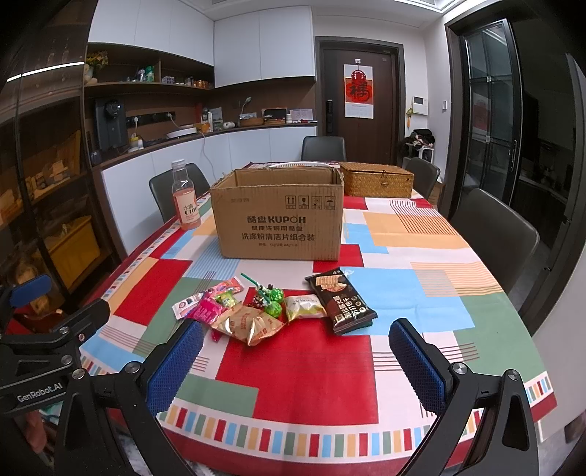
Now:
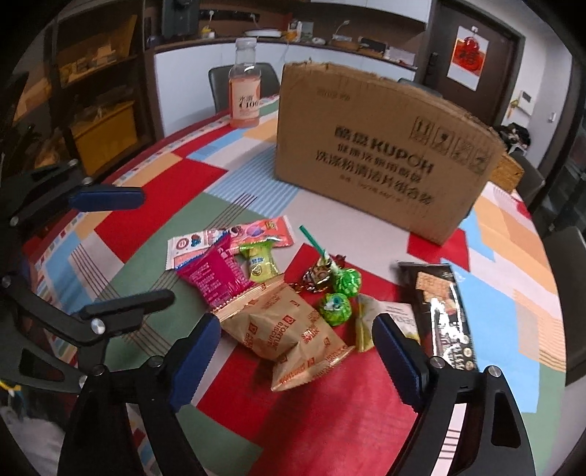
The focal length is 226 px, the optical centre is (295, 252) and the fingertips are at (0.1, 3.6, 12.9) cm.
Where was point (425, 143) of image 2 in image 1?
[295, 208]
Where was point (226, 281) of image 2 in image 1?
[214, 310]
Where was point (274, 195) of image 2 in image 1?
[226, 267]
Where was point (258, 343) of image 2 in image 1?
[236, 329]
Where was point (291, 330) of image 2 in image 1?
[249, 318]
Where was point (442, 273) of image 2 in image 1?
[332, 272]
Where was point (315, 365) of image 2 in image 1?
[268, 333]
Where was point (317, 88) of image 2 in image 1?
[230, 198]
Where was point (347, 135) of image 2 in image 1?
[254, 219]
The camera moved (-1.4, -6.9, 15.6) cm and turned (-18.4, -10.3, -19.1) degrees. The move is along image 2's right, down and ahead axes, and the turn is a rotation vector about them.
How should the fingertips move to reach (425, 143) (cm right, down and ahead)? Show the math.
Same point in image 1: (295, 208)
Lens distortion: too large to triangulate
Estimated depth ≈ 16.3 cm
Right of the camera ≈ 11.7 cm
Down from the camera ≈ -9.9 cm
Offset = (right, down, depth) − fingertips = (11.7, -9.9, 16.3) − (0.1, 3.6, 12.9) = (11.6, -13.5, 3.4) cm
Between the fingers? no
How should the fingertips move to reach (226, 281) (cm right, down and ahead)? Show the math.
Same point in image 1: (214, 310)
Lens distortion: small
With the camera's turn undone = (214, 310) rotated by (18.4, 10.3, 19.1) degrees = (256, 215)
Parallax in y = 215 − 281 = -66 px
Pixels from centre = 215 − 252 = -37 px
Depth = (focal length × move down − pixels from centre × move ahead) ÷ parallax = (226 × (-6.9) − (-37) × 15.6) ÷ (-66) = (-1559.4 − (-577.2)) ÷ (-66) = -982.2 ÷ (-66) = 14.9 cm
Right of the camera ≈ -4.7 cm
Down from the camera ≈ 2.0 cm
Offset = (right, down, depth) − fingertips = (-4.7, 2.0, 14.9) − (0.1, 3.6, 12.9) = (-4.8, -1.6, 2.0) cm
Between the fingers? no
